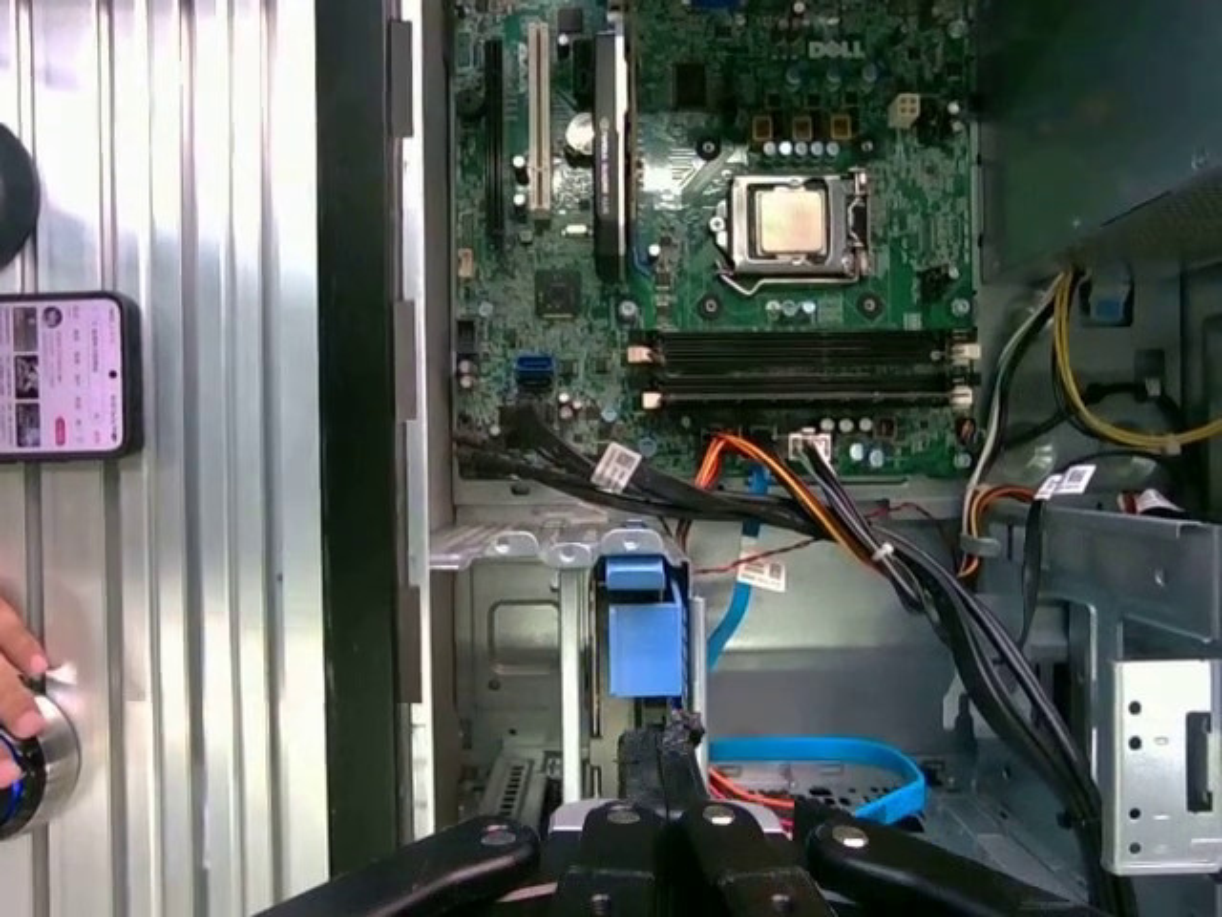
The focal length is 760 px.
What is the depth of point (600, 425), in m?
0.351
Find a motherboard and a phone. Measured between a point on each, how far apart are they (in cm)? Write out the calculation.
Motherboard: pixel (715, 191), depth ≈ 35.3 cm
Phone: pixel (69, 344), depth ≈ 35.6 cm
Offset across the image ≈ 31.4 cm
Depth offset = 35.6 - 35.3 = 0.3 cm
Distance = √(offset across the image² + depth offset²) = √(31.4² + 0.3²) = 31.4 cm
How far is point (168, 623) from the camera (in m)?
0.374
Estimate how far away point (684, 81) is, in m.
0.352
